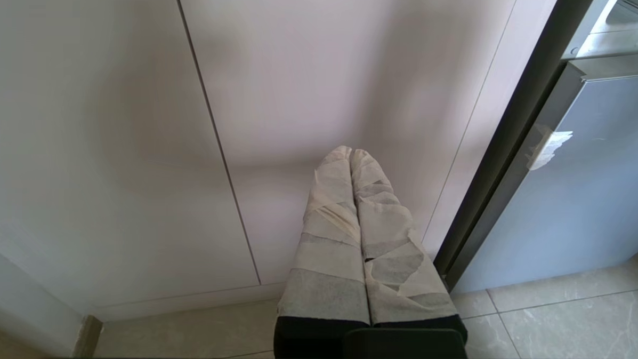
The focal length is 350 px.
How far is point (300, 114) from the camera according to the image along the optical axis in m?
0.58

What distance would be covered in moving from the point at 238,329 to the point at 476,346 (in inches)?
27.35

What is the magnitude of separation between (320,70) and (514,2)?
0.966ft

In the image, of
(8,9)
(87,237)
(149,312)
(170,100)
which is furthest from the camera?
(149,312)

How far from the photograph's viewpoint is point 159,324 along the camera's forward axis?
1033 millimetres

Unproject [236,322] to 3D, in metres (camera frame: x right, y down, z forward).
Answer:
(-0.246, 0.426, 1.042)

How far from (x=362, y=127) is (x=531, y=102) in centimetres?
31.0

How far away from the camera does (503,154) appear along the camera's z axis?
2.384ft

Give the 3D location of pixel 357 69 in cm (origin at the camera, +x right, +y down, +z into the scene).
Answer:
(5.9, -17.0, 53.6)

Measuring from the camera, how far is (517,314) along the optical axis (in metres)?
1.07

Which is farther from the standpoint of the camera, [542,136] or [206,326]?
[206,326]

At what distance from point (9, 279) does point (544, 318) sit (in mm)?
1401

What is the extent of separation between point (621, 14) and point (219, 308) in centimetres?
113.3

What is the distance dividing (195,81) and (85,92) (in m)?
0.15

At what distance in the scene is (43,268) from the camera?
783 mm

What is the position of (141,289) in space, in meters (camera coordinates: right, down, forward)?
(-0.468, 0.290, 0.921)

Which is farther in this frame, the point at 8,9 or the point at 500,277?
the point at 500,277

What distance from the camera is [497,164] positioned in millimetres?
753

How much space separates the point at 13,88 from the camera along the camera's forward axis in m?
0.47

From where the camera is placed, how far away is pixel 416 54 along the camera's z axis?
535 millimetres

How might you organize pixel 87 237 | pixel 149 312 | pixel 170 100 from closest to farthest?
pixel 170 100
pixel 87 237
pixel 149 312

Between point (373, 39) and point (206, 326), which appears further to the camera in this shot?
point (206, 326)

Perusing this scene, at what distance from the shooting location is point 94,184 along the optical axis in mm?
618
